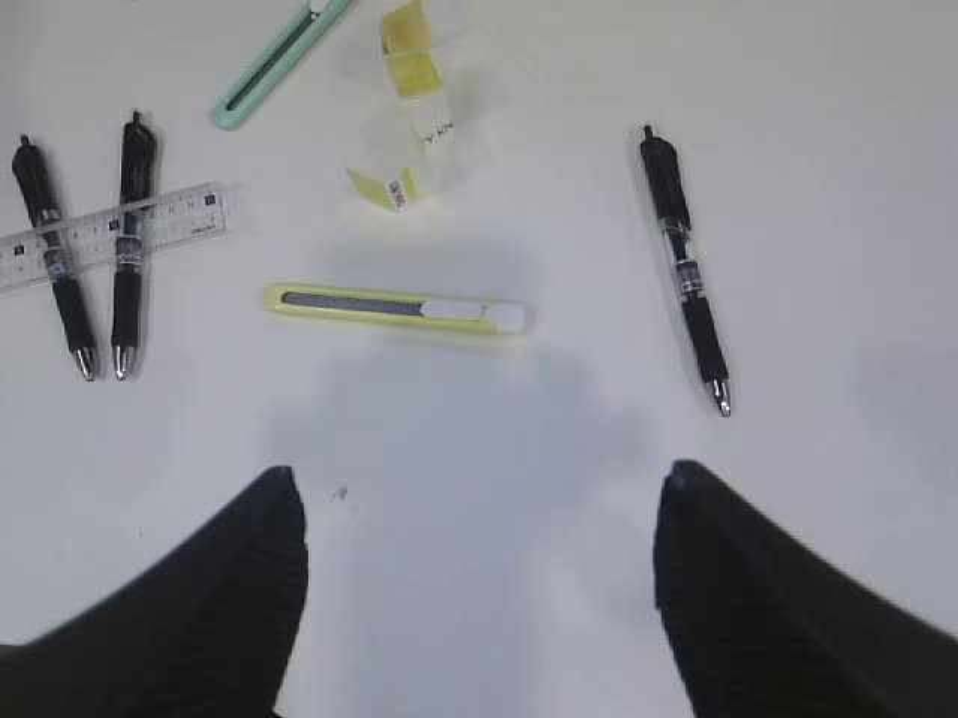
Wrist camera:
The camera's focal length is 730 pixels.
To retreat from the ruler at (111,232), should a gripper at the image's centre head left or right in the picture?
Right
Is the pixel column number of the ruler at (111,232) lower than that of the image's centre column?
Yes
